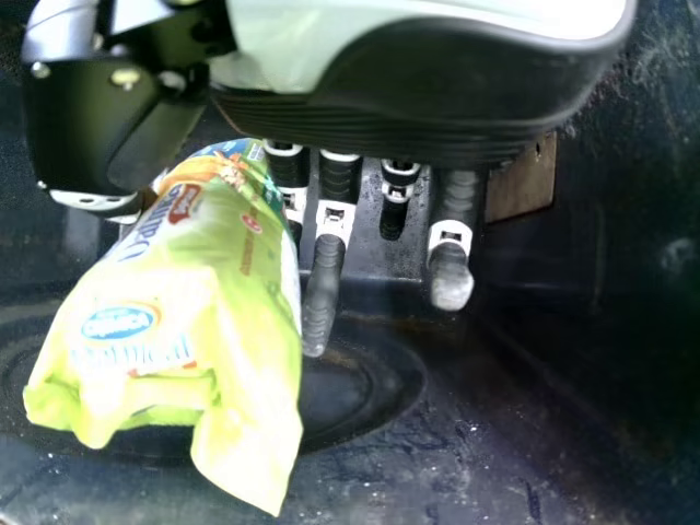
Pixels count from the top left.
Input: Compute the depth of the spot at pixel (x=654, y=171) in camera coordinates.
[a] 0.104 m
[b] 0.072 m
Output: b
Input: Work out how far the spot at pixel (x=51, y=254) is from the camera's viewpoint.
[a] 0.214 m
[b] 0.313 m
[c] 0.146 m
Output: a
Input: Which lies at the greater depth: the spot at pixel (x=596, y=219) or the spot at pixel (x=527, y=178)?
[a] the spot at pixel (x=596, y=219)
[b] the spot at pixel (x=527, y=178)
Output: b
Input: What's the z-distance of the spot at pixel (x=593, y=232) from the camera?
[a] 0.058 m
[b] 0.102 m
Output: b
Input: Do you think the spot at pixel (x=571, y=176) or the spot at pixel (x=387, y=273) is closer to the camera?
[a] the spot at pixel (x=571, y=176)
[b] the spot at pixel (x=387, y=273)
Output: a
